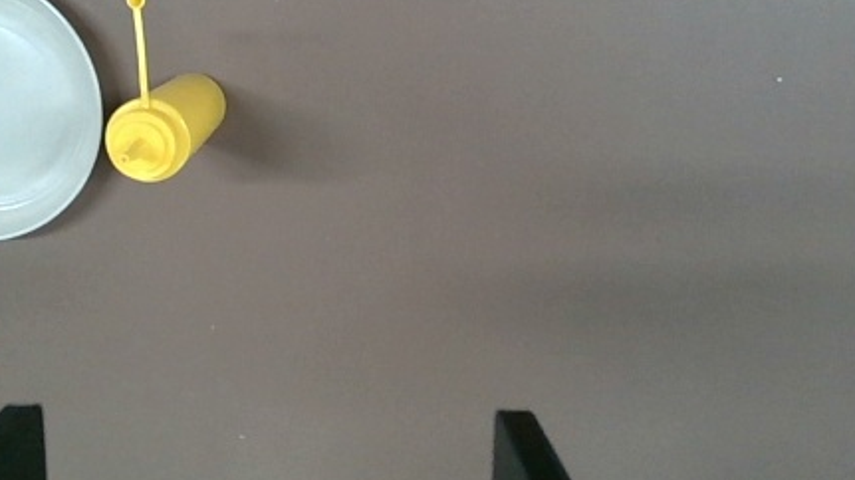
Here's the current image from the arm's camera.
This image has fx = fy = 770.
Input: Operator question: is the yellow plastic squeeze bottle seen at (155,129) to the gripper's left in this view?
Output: Yes
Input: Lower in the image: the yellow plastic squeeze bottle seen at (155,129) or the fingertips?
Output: The fingertips
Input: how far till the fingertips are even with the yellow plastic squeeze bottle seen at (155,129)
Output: 0.252 metres
